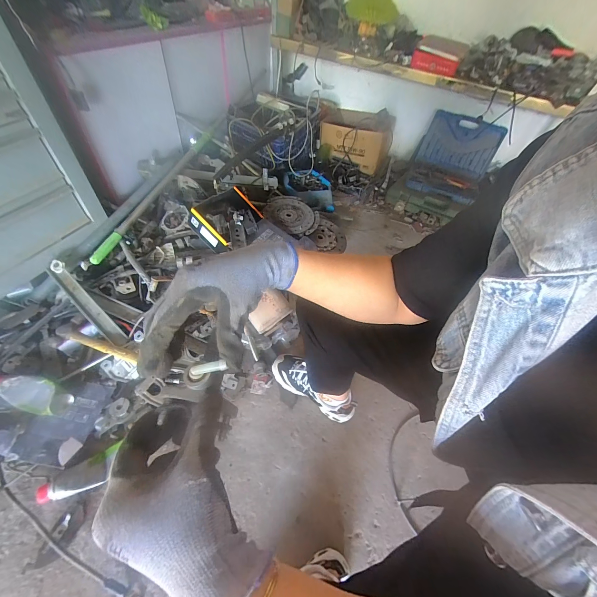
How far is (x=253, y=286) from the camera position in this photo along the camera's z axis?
0.263 metres

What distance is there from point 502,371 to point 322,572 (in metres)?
0.582

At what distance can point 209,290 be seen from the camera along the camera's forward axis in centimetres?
24.9

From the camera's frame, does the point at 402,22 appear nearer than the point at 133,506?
No

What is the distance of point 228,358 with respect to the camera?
23.8 cm

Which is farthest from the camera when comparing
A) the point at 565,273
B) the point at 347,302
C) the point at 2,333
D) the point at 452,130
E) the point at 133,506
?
the point at 452,130

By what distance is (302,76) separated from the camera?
5.188 feet

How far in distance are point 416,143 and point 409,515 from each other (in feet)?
5.919

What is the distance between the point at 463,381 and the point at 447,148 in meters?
1.686

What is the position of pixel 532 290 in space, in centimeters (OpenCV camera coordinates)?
(14.5, -0.5, 16.9)

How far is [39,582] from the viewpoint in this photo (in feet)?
1.764

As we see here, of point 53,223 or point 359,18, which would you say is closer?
point 53,223

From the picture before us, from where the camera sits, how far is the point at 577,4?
1112 mm

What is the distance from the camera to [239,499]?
0.652 metres

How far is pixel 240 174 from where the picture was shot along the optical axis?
3.890 ft

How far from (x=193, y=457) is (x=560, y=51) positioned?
1836 millimetres

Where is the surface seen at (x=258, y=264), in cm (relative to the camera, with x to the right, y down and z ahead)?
(-4.0, -3.4, 27.1)

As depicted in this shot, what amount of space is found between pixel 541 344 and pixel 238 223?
0.890m

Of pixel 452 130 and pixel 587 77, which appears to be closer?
pixel 587 77

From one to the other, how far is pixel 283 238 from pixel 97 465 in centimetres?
82.6

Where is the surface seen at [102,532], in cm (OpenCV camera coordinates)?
(-12.5, 14.9, 17.3)

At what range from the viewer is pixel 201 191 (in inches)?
40.99

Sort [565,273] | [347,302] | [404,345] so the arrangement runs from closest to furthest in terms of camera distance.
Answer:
[565,273] → [347,302] → [404,345]
